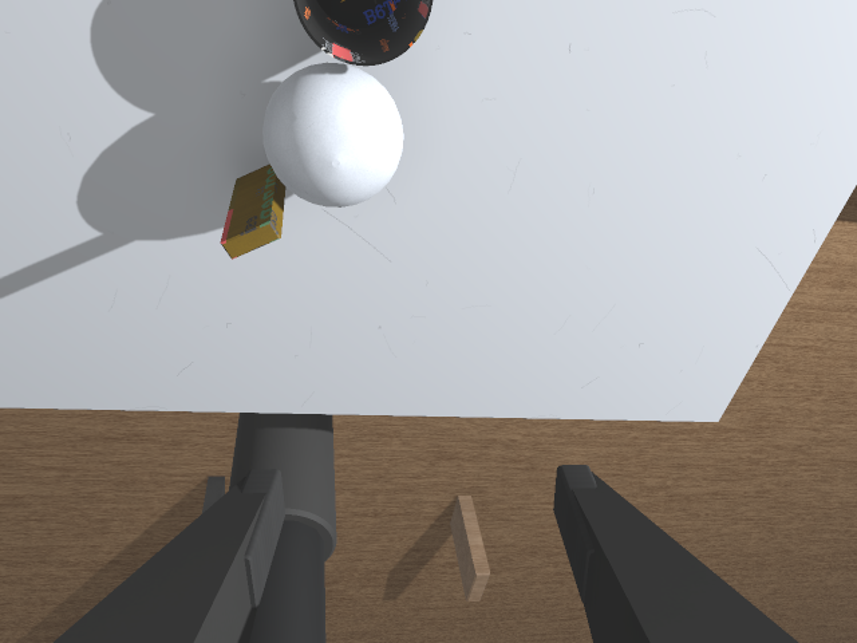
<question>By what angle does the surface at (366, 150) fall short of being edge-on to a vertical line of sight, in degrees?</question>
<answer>65</answer>
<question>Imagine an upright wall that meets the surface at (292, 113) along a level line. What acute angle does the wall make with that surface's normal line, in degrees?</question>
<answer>51</answer>
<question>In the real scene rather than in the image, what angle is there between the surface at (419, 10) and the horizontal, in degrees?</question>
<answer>85</answer>
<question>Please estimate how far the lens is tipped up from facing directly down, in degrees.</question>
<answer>37</answer>
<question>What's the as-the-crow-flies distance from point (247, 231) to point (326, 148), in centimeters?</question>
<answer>5</answer>
